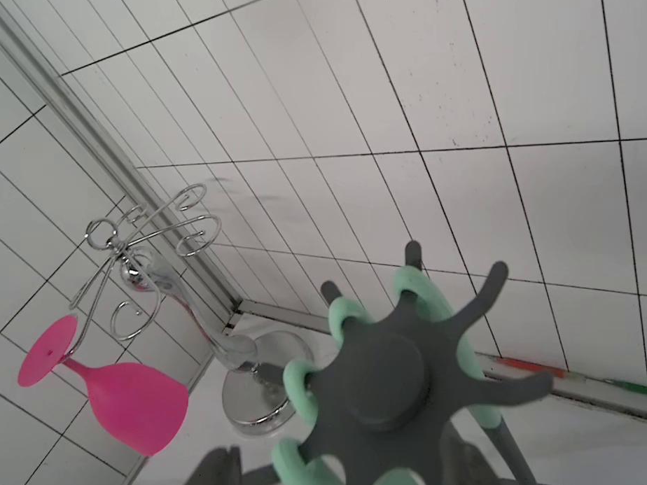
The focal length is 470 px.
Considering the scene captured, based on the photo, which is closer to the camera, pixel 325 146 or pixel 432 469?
pixel 432 469

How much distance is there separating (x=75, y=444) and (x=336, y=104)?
2.123 ft

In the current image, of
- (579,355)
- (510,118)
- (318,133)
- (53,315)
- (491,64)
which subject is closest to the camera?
(491,64)

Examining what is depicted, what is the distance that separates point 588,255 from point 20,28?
0.734 m

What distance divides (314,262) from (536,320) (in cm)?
30.4

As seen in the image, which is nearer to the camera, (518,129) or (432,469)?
(432,469)

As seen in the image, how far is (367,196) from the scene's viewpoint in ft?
1.670

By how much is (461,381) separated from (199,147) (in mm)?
536

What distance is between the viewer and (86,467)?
76.9 cm

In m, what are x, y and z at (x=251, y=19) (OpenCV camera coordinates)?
(-0.065, -0.186, 0.407)

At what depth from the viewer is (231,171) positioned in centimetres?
62.2

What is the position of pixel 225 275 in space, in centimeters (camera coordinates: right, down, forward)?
(-18.7, 5.5, 90.8)

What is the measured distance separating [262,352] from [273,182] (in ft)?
0.924

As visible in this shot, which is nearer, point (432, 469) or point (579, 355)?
point (432, 469)

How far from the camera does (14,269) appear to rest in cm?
67.1

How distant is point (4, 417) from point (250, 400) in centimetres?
33.2

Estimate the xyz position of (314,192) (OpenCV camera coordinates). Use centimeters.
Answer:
(-1.1, -5.7, 55.5)

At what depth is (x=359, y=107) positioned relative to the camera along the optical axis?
0.419 metres

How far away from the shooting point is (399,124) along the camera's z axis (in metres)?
0.410

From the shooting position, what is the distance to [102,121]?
705mm

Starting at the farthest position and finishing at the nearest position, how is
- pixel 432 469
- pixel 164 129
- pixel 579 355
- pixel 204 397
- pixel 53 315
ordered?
pixel 204 397 > pixel 53 315 > pixel 164 129 > pixel 579 355 > pixel 432 469

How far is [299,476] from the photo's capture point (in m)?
0.148

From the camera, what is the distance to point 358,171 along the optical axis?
0.487m
